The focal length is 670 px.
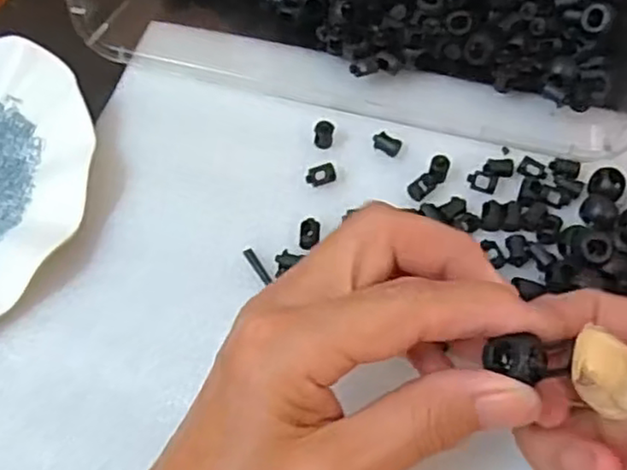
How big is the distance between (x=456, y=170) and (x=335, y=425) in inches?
7.43

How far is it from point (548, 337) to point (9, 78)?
30.3 centimetres

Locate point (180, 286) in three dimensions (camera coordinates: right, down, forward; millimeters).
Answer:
(-61, 24, 308)

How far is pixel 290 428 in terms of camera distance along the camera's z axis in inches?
7.13

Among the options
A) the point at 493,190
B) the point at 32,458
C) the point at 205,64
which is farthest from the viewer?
the point at 205,64

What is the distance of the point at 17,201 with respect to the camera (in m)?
0.330

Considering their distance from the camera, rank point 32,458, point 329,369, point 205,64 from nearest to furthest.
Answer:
point 329,369 → point 32,458 → point 205,64

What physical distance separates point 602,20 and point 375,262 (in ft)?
0.710

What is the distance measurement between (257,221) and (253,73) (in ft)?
0.321

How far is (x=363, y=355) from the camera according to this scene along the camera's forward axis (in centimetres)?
18.3

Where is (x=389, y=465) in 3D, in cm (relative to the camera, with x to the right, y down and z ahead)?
(2.1, 6.3, 18.3)

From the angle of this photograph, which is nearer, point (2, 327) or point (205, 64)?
point (2, 327)

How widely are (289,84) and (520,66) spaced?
0.404ft

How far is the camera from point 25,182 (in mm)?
334

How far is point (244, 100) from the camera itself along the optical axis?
36.7 centimetres

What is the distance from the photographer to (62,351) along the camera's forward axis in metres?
0.290

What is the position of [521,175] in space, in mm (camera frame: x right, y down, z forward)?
(105, -30, 338)

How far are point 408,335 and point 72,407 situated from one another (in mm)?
167

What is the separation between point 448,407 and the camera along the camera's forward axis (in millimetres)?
186

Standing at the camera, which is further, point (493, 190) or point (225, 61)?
point (225, 61)

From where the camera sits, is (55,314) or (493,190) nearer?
(55,314)

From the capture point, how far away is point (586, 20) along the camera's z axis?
0.341m

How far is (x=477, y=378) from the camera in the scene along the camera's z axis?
0.187 metres
